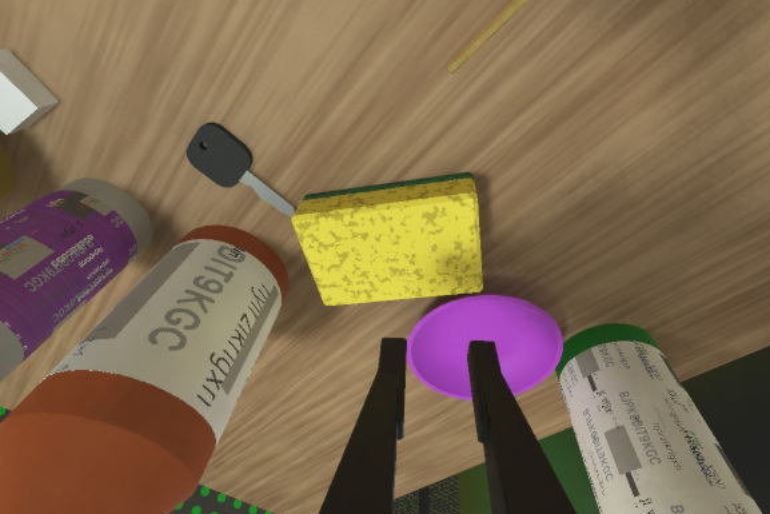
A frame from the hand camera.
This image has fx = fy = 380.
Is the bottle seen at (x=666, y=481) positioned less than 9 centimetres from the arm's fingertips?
No.
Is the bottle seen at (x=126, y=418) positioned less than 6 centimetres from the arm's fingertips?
No.
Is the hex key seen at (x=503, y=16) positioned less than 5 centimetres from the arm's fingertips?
No.
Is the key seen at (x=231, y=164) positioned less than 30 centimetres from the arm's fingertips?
Yes.
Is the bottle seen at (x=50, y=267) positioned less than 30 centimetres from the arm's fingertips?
Yes.
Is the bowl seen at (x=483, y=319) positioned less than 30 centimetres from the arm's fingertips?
Yes.
